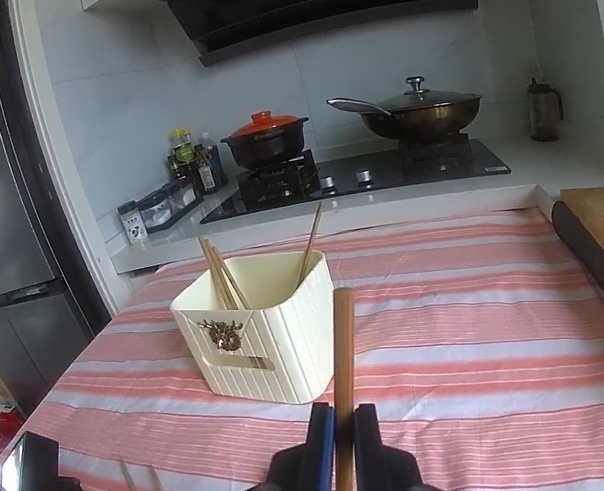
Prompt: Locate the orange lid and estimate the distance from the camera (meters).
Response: x=263, y=120, 1.09 m

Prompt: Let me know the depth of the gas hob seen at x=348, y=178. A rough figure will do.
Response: 1.03 m

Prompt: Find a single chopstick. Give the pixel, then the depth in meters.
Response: x=345, y=351, 0.13 m

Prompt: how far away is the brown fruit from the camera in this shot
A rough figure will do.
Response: not in frame

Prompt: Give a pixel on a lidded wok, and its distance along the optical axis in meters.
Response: x=415, y=111, 0.89 m

